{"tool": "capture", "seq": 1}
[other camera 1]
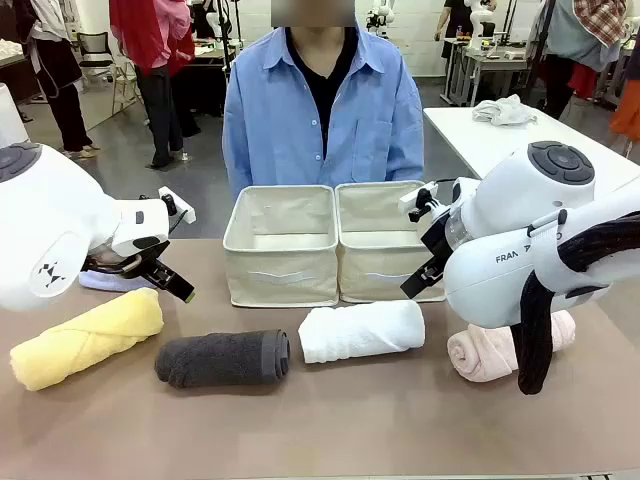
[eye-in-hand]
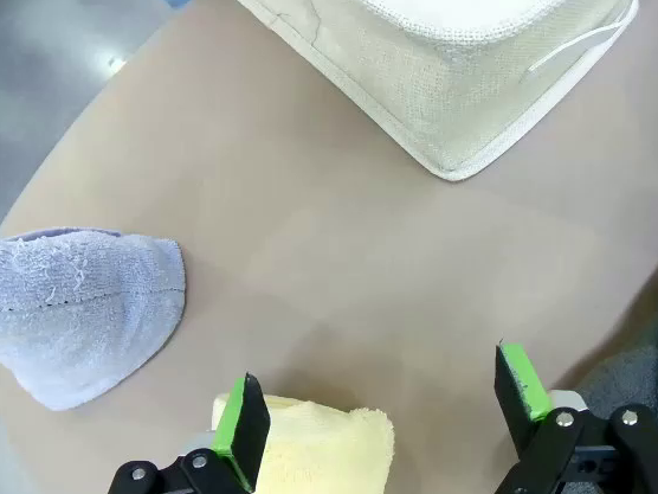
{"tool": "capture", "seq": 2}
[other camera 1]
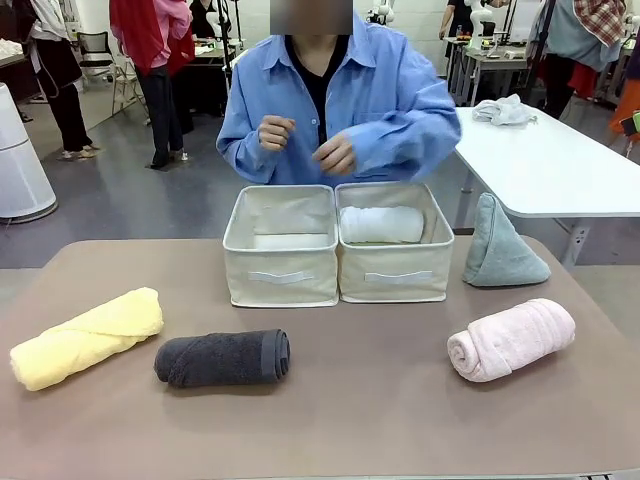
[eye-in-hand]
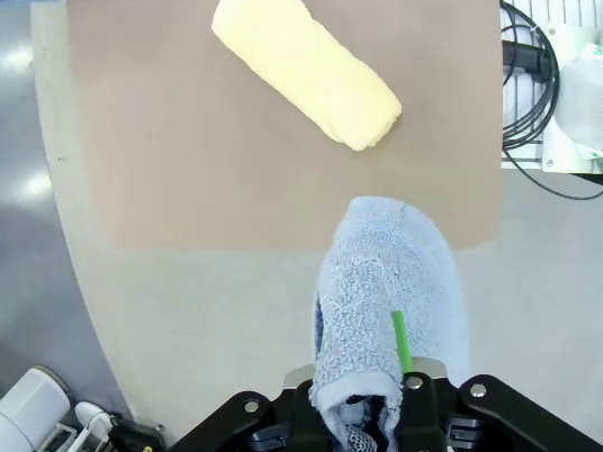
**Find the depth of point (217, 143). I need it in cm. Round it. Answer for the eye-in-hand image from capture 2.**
52

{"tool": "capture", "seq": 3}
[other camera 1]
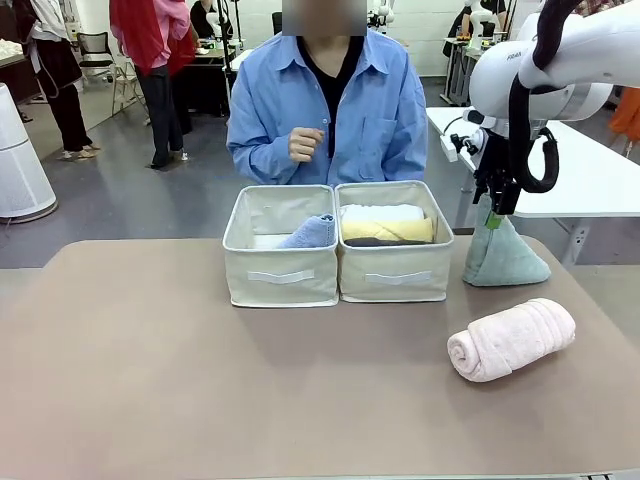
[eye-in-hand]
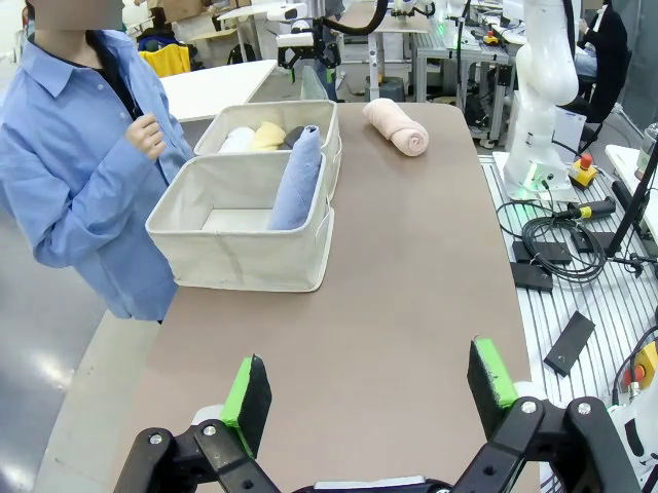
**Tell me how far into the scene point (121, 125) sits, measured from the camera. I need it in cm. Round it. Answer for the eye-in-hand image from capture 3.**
61

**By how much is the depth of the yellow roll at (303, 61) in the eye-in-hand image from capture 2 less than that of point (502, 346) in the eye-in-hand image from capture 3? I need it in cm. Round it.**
11

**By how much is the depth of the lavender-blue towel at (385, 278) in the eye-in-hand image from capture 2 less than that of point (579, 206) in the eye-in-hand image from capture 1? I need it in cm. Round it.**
7

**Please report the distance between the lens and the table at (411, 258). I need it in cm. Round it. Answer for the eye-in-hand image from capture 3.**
65

